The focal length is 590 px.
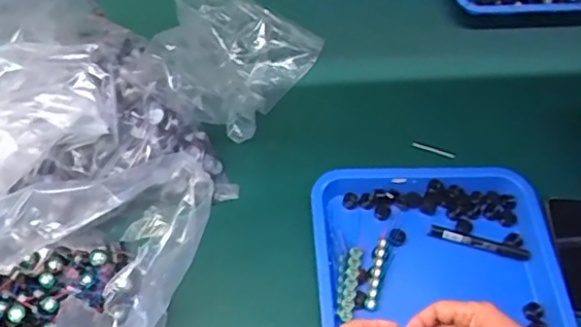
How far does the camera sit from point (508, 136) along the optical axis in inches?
35.56

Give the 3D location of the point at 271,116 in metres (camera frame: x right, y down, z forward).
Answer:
(-0.027, -0.067, 0.848)

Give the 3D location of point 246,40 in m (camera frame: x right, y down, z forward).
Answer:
(-0.066, -0.187, 0.896)

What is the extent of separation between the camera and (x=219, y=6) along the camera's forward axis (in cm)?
88.4

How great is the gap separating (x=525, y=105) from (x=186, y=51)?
0.536 m

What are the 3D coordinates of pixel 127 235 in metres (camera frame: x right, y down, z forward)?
(-0.183, 0.081, 0.661)

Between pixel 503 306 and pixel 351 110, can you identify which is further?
pixel 351 110

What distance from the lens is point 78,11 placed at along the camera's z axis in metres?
0.797

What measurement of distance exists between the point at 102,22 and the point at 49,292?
394 millimetres

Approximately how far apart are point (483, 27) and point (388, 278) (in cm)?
48.2

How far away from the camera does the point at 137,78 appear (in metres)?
0.710

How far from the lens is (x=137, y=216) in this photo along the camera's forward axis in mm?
684

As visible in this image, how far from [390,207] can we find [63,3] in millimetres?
515

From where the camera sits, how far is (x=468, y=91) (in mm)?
922

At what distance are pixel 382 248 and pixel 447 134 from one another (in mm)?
249

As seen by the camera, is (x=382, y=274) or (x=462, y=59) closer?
(x=382, y=274)

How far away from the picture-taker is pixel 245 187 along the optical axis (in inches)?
31.86

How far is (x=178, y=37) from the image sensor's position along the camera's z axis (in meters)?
0.811

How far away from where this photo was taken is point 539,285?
2.430 feet

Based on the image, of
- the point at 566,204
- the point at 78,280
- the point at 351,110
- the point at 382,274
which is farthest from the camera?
the point at 351,110

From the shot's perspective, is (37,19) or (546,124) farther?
(546,124)

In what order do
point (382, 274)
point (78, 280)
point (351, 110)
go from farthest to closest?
point (351, 110)
point (382, 274)
point (78, 280)

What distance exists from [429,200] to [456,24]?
32.5 cm
